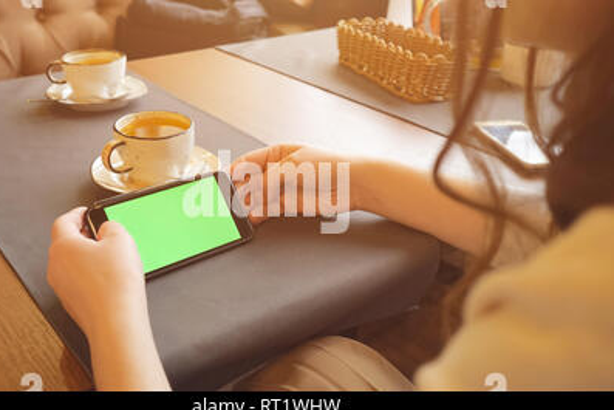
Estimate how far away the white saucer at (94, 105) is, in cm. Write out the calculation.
Endpoints: (47, 99), (148, 88)
Real size ≈ 17.8 cm
Size in the image = √((148 - 47)² + (99 - 88)²) = 102 px
Focal length ≈ 520 px
Depth = focal length × real size / size in the image = 520 × 17.8 / 102 = 90.7 cm
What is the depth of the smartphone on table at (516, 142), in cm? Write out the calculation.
Endpoints: (475, 122), (546, 165)
Real size ≈ 13.0 cm
Size in the image = √((546 - 475)² + (165 - 122)²) = 83 px
Depth = focal length × real size / size in the image = 520 × 13.0 / 83 = 81.4 cm
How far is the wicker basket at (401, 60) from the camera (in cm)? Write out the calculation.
Endpoints: (336, 40), (450, 75)
Real size ≈ 24.1 cm
Size in the image = √((450 - 336)² + (75 - 40)²) = 119 px
Depth = focal length × real size / size in the image = 520 × 24.1 / 119 = 105.3 cm
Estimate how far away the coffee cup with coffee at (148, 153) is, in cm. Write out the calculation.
Endpoints: (102, 150), (194, 149)
Real size ≈ 11.8 cm
Size in the image = √((194 - 102)² + (150 - 149)²) = 92 px
Depth = focal length × real size / size in the image = 520 × 11.8 / 92 = 66.7 cm
